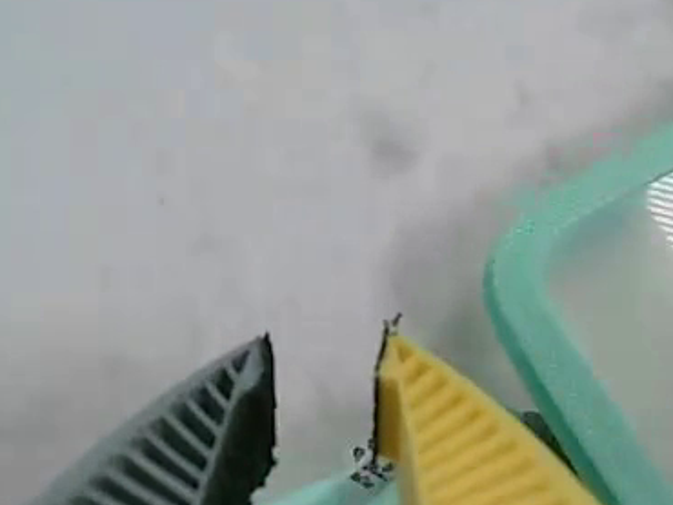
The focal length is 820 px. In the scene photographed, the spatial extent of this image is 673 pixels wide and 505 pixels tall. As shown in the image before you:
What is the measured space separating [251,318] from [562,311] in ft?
0.26

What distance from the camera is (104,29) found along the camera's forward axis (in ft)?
0.82

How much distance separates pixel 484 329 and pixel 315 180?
0.06 meters

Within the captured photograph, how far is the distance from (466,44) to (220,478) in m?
0.17

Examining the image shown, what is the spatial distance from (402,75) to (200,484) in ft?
0.53

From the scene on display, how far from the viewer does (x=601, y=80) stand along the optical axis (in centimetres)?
22.6

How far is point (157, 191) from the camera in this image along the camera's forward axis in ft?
0.75

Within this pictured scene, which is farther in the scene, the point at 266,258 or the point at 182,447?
the point at 266,258

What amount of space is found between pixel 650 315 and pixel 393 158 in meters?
0.08

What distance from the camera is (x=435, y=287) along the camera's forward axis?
0.686 feet

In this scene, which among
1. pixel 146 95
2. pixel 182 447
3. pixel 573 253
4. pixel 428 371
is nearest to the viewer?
pixel 182 447

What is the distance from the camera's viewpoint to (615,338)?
0.652ft

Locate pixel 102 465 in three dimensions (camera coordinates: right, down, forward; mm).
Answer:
(-28, 26, 100)

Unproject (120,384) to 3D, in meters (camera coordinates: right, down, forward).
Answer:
(-0.055, 0.033, 0.209)

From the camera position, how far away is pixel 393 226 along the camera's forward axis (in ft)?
0.71

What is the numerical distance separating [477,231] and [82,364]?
0.353 ft

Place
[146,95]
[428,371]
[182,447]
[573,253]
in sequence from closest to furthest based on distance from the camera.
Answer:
[182,447] → [428,371] → [573,253] → [146,95]

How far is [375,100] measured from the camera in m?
0.23

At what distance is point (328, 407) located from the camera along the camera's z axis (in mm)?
201

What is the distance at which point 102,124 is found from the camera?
0.24 m

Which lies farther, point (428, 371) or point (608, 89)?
point (608, 89)

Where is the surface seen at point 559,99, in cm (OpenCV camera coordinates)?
(6.1, -4.2, 22.5)

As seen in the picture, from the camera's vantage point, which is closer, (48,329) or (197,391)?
(197,391)
